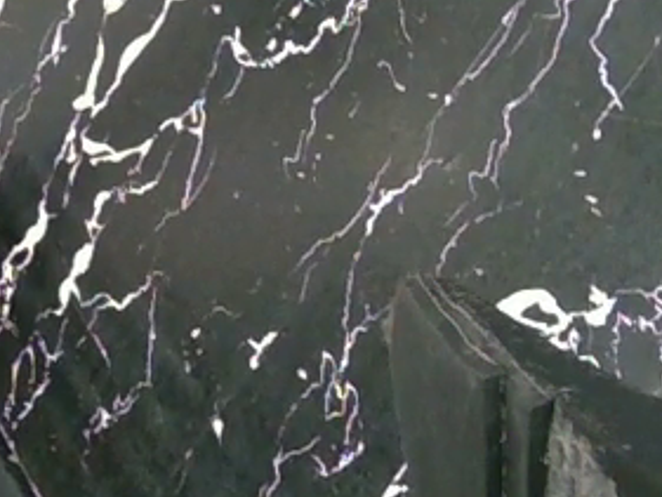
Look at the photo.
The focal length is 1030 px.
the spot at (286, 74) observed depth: 351 millimeters
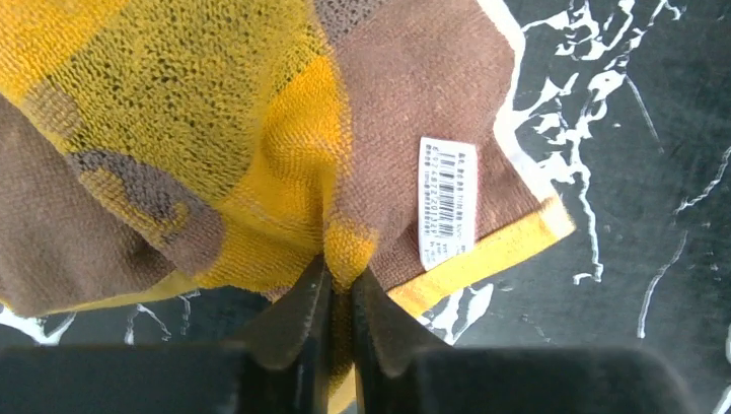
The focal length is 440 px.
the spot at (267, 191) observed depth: 121 millimeters
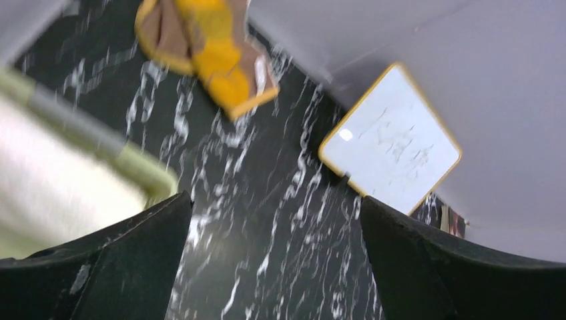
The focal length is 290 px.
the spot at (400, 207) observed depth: 620 millimeters
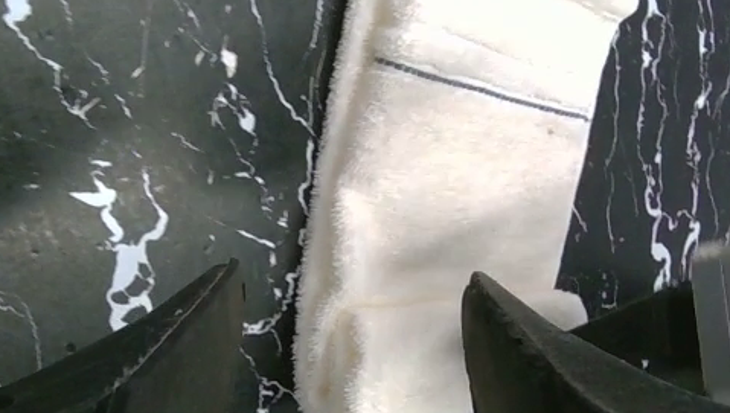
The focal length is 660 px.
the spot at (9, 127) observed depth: 187 millimeters
